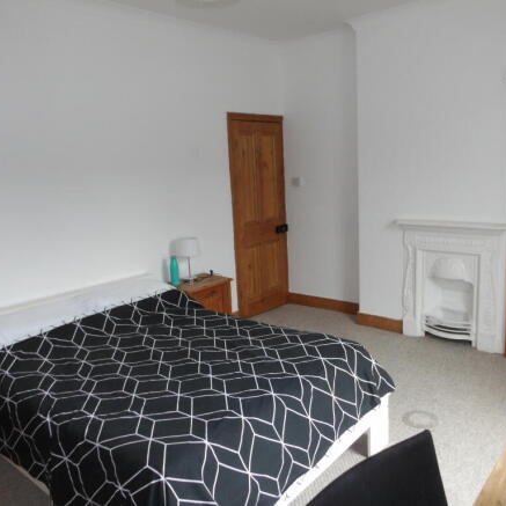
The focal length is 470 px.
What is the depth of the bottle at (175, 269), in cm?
389.2
